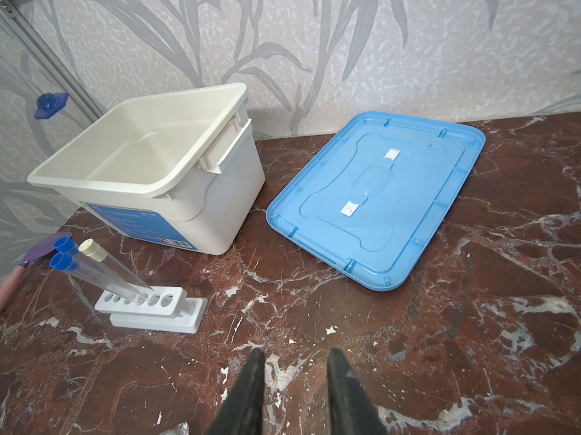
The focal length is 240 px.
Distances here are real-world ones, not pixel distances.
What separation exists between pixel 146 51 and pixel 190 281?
515 millimetres

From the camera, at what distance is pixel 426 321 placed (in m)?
0.277

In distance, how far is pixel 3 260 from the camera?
59.0cm

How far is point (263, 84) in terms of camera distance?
55.8 centimetres

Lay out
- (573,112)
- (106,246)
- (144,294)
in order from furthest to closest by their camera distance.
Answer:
1. (106,246)
2. (573,112)
3. (144,294)

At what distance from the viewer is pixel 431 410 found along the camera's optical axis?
0.231 m

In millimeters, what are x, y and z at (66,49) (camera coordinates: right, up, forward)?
(-556, 394, 618)

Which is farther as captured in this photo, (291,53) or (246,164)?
(291,53)

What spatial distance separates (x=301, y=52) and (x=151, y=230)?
420mm

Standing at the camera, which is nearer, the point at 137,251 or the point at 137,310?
the point at 137,310

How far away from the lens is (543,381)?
22.3cm

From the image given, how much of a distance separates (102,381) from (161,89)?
60.4 centimetres

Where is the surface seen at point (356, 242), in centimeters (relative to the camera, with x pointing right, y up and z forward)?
(9.5, -3.5, 35.7)

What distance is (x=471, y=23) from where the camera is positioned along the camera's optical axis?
1.286ft

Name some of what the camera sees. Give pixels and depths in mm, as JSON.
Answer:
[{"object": "white bin", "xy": [224, 189], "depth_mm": 375}, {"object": "blue label", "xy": [133, 225], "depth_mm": 408}]

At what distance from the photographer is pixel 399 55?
44.8cm

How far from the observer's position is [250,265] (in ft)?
1.284

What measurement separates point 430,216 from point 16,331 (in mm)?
725
